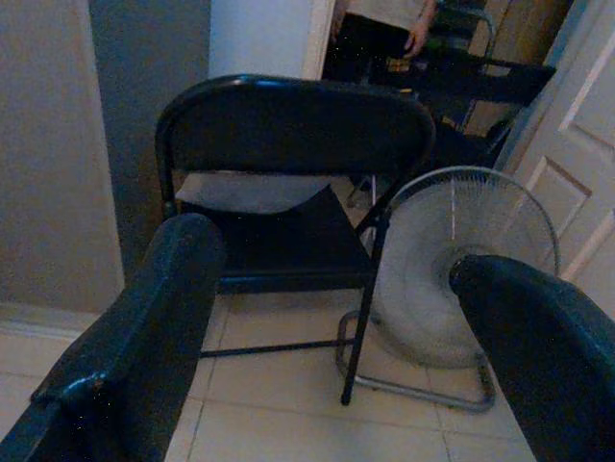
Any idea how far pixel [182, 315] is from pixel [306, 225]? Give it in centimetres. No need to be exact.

I get 76 cm.

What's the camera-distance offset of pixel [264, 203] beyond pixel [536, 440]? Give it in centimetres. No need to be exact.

Estimated 69 cm.

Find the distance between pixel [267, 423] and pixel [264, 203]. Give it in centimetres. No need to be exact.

approx 48 cm

